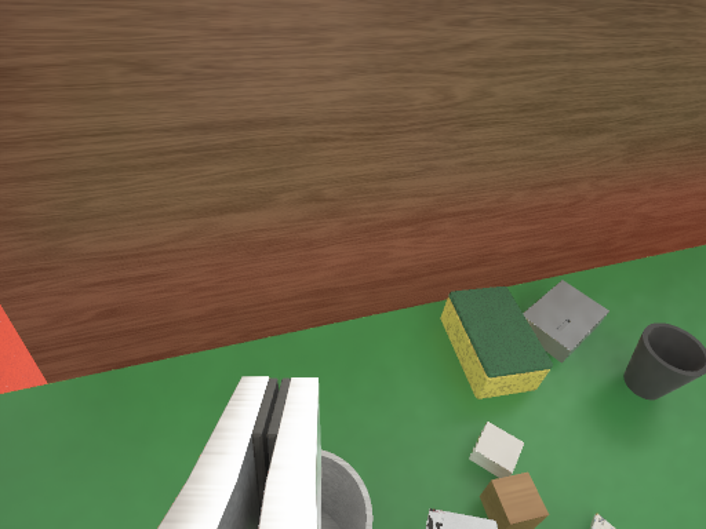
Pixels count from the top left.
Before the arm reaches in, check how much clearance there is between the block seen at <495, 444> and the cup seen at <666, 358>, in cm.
About 14 cm.

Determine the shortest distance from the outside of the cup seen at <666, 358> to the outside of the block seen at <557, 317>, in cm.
About 4 cm.

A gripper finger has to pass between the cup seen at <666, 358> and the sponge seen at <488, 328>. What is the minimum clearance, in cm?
About 8 cm.

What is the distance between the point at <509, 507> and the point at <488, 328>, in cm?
About 15 cm.

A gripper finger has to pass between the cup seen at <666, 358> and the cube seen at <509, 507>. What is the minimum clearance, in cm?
About 16 cm.

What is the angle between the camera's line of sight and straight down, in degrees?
About 46°.

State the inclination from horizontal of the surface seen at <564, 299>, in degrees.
About 0°.

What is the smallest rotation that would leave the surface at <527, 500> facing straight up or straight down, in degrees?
About 0°.

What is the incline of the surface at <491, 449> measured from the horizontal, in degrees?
About 1°.

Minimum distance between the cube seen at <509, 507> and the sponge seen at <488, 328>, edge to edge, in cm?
About 8 cm.

